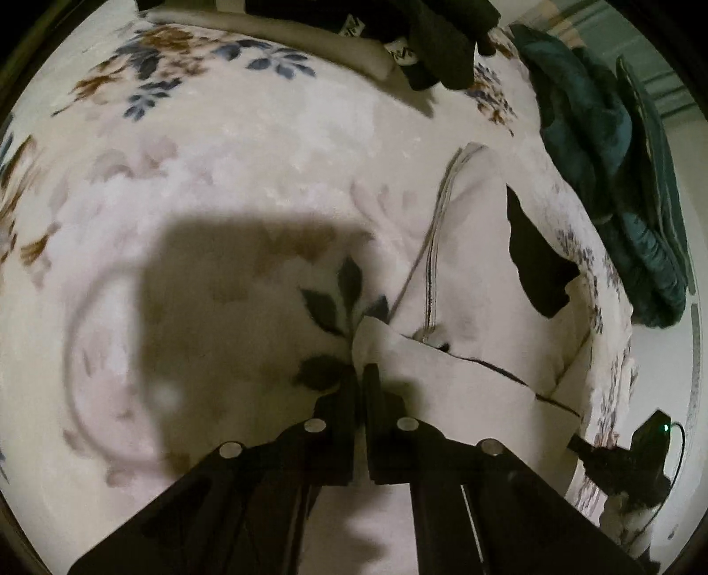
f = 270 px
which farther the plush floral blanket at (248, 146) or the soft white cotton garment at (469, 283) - the soft white cotton garment
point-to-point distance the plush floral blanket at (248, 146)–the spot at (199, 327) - 89 mm
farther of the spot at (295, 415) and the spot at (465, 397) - the spot at (465, 397)
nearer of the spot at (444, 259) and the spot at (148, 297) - the spot at (148, 297)
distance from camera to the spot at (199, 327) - 98 mm
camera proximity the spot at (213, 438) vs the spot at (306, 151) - the spot at (213, 438)
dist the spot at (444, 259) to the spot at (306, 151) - 103 mm
